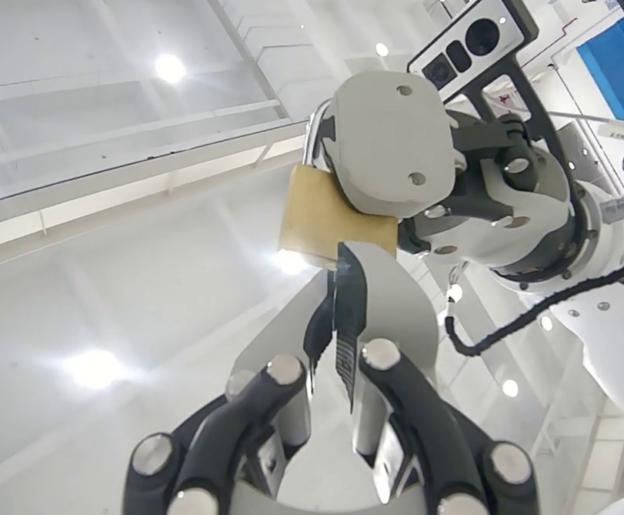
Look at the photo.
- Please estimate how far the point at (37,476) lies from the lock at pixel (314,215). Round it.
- Around 3.2 meters, point to point.
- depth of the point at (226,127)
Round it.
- That's 3.7 meters.
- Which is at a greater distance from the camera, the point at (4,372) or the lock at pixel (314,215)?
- The point at (4,372), by depth.
